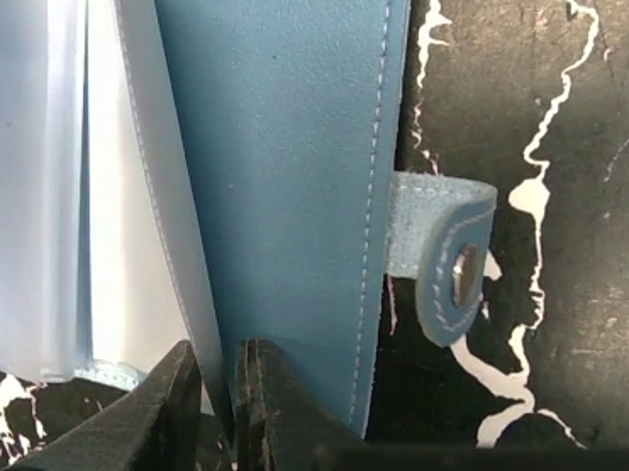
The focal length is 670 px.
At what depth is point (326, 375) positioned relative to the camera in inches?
5.70

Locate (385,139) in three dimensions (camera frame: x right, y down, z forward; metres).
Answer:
(0.014, -0.018, 0.133)

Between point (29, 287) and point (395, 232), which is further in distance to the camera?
point (29, 287)

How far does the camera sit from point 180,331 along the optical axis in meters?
0.155

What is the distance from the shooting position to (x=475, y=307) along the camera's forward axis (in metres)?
0.137

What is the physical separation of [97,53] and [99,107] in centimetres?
1.2

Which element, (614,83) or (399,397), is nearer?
(614,83)

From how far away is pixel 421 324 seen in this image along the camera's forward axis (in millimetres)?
136

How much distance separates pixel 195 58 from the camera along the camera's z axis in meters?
0.143

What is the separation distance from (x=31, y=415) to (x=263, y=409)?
0.114 m

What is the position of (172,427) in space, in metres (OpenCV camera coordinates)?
(-0.022, 0.030, 0.101)

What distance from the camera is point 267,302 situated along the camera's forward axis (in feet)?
0.482

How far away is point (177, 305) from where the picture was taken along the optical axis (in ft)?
0.506

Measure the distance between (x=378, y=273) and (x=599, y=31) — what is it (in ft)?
0.193

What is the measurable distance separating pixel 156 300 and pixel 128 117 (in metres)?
0.043

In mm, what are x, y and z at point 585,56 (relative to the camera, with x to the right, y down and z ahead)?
(48, -32, 125)

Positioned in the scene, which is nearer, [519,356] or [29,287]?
[519,356]

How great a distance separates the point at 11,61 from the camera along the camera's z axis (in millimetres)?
151

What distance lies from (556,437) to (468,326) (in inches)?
1.14

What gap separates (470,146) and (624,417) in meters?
0.061

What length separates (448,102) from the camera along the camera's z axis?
134 mm
